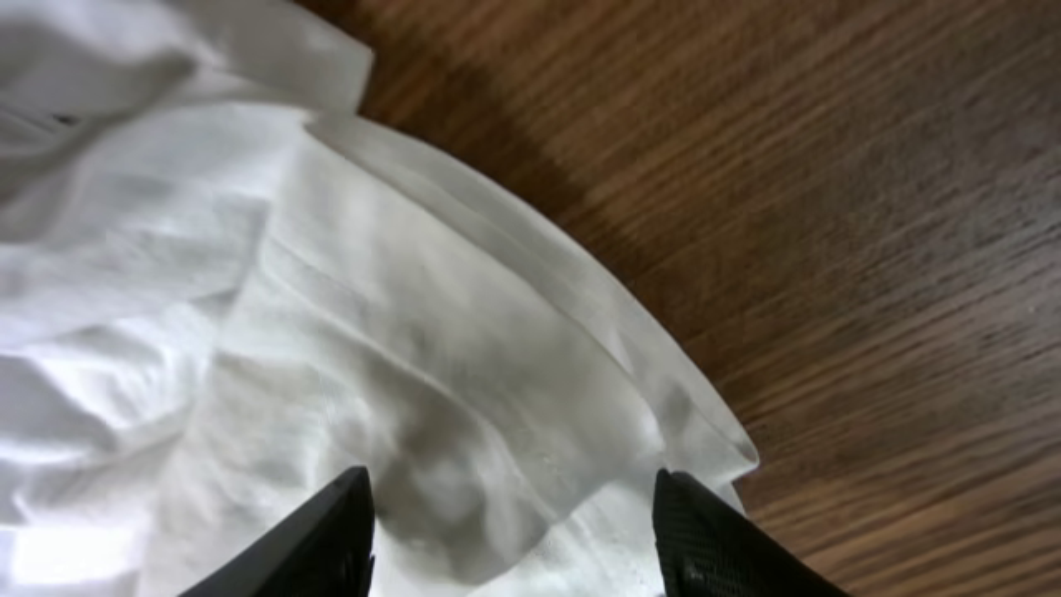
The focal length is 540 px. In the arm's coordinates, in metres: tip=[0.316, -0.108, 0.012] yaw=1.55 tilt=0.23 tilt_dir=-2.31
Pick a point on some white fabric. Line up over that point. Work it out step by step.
White fabric: pixel (494, 383)
Going straight down, the gripper lands at: (536, 453)
Gap right in the image ≈ -0.009 m
Gap up in the image ≈ 0.014 m
Image right, in the arm's axes = (cos(yaw), sin(yaw)) = (cos(1.55), sin(1.55)) = (0.021, 1.000)
Image up, in the arm's axes = (-sin(yaw), cos(yaw)) = (-1.000, 0.021)
Move = gap right × image right + gap up × image up = -0.009 × (0.021, 1.000) + 0.014 × (-1.000, 0.021) = (-0.014, -0.009) m
Goal = tip + move = (0.316, -0.108) + (-0.014, -0.009) = (0.302, -0.117) m
Distance to move = √((-0.014)² + (-0.009)²) = 0.017 m
Already lined up (within 0.02 m)? 0.017 < 0.02, so yes
